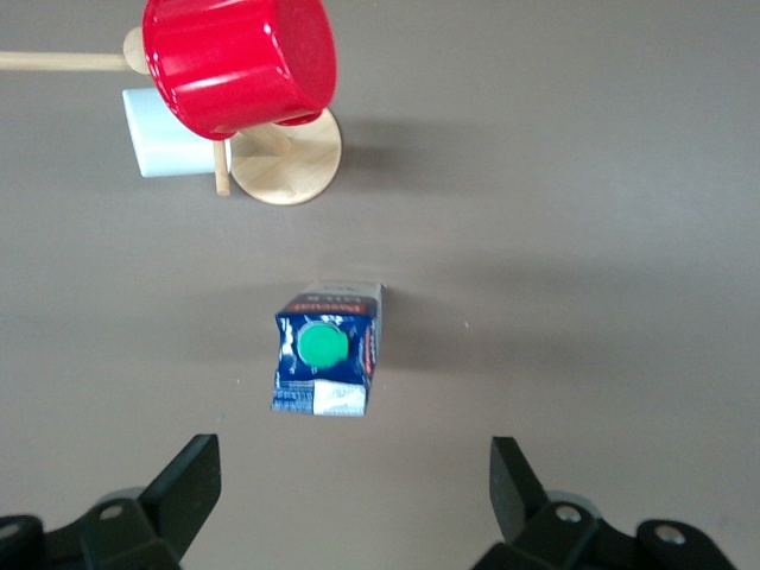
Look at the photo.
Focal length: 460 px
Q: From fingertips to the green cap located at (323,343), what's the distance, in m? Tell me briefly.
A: Measured at the fingertips, my distance to the green cap located at (323,343) is 0.168 meters.
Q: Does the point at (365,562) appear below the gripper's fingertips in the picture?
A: Yes.
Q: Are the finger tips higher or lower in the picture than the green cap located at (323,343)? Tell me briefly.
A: The finger tips are lower in the picture.
